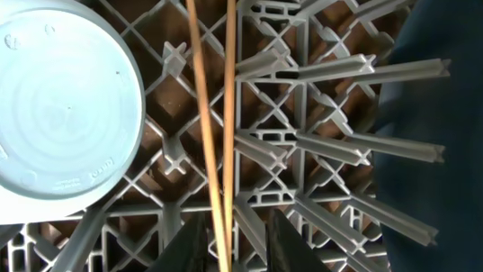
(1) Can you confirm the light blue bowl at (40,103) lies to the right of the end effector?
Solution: no
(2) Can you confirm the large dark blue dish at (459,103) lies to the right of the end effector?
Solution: yes
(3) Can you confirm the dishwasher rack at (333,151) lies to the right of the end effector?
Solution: yes
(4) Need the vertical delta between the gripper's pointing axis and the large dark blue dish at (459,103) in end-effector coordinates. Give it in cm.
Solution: Shift 1.5 centimeters up to line up.
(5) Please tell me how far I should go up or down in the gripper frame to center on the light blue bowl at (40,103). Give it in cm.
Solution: Moving 3.2 centimeters up aligns it.
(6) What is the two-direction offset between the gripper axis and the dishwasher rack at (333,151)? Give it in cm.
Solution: It's 6.5 centimeters right and 2.1 centimeters down.
